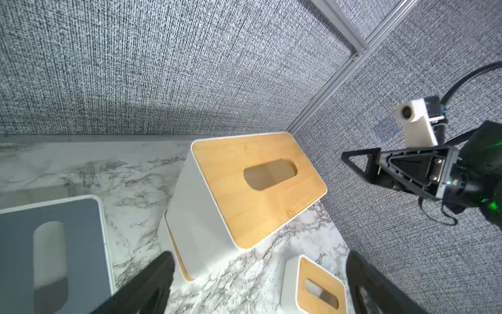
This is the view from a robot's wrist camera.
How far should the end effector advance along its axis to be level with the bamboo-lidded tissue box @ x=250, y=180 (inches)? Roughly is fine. 5
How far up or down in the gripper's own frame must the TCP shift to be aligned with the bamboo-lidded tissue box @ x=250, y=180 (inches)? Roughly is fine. down by 1
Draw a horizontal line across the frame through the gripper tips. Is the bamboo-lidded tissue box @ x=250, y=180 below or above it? above
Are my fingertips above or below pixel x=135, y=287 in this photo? above
